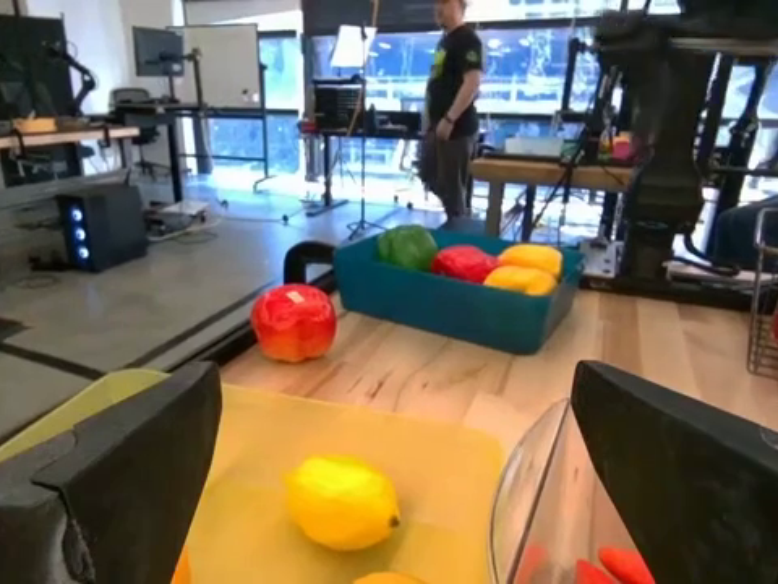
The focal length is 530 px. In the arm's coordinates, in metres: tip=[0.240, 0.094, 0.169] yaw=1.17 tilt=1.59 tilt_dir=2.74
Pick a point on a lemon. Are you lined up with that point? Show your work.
Lemon: at (341, 497)
Going straight down, the gripper lands: below the image
Offset right in the image ≈ -0.012 m
Offset up in the image ≈ 0.129 m
Image right, in the arm's axes = (cos(yaw), sin(yaw)) = (cos(1.17), sin(1.17)) = (0.390, 0.921)
Image up, in the arm's axes = (-sin(yaw), cos(yaw)) = (-0.921, 0.390)
Move = offset right × image right + offset up × image up = -0.012 × (0.390, 0.921) + 0.129 × (-0.921, 0.390) = (-0.123, 0.039) m
Goal = tip + move = (0.240, 0.094) + (-0.123, 0.039) = (0.117, 0.133) m
Length of the move = √((-0.123)² + 0.039²) = 0.129 m
Lined up (within 0.02 m)? 0.129 ≥ 0.02, so no
